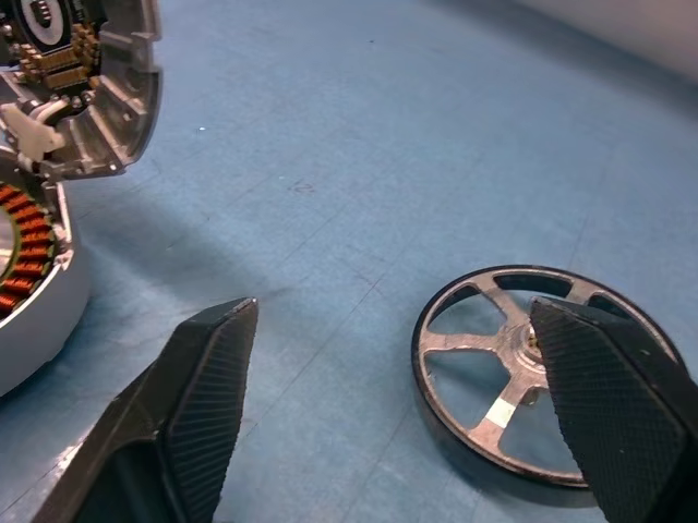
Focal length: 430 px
Input: How far off is point 531,269 from whoever took this picture, in centimeters? Tell me briefly.
Output: 18.3 centimetres from the camera.
Input: Not the pixel distance, the real one: how far is point 531,269 from point 41,329, in centimeters? Tell me briefly.
Output: Estimated: 17.7 centimetres.
Input: Point 247,124 and point 419,262: distance, in centimeters? Tell me briefly.
Output: I'd say 12.5 centimetres.
Input: How far away does point 256,117 sit from the point where this was shot, in centimeters? Tell me briefly.
Output: Around 24.7 centimetres.
Input: Let me know the depth of point 406,282. (in centimeters) Tell me briefly.
Output: About 18.9 centimetres from the camera.
Input: Is point 41,329 in excess of 20 centimetres from the lens?
Output: No
Input: Along the viewing direction, how far away is point 419,262, in centimeters? Tell me briefly.
Output: It's about 19.9 centimetres away.
Input: Now find how far point 406,282 is from point 221,70. (in centimeters) Tell me briefly.
Output: Close to 18.8 centimetres.
